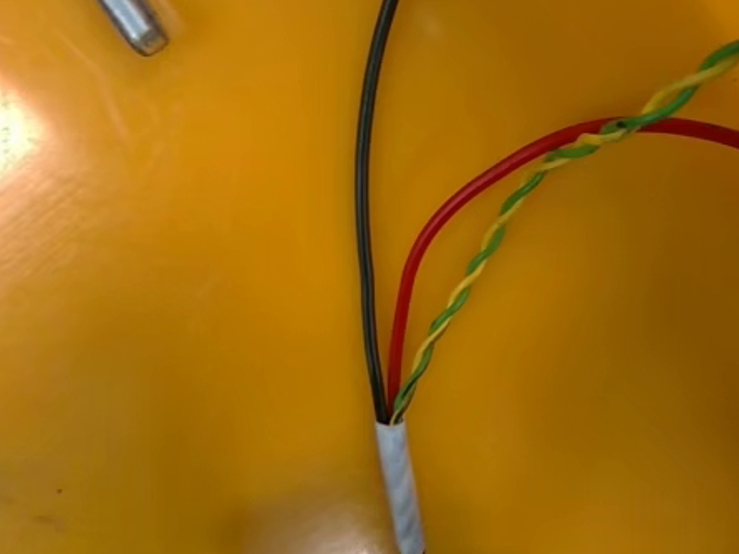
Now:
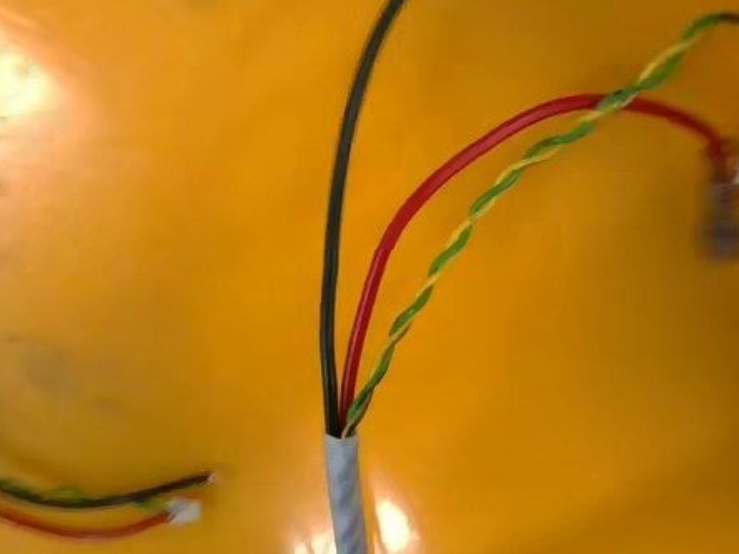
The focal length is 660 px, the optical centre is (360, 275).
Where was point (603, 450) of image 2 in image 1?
out of view
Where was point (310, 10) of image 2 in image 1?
[260, 92]
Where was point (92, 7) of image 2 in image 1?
[19, 87]
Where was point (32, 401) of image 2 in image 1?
out of view
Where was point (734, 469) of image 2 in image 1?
out of view
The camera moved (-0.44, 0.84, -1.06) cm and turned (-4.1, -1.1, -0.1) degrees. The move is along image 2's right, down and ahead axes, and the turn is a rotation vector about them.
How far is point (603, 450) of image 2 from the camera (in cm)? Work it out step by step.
Same point in image 1: out of view, so can't triangulate
Depth ~ 12.6 cm
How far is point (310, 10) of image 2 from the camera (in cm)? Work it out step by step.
Same point in image 1: (260, 92)
Lens distortion: small
Corrected for the turn = (260, 92) rotated by (4.1, 1.1, 0.1) degrees = (271, 40)
Disparity in x = 271 - 310 = -39 px
Pixels from centre = 271 - 360 = -89 px
Depth = (focal length * move right - pixels from centre * move ahead) / disparity = (660 * (-0.44) - (-89) * (-1.06)) / (-39) = (-290.4 - 94.34) / (-39) = -384.74 / (-39) = 9.9 cm
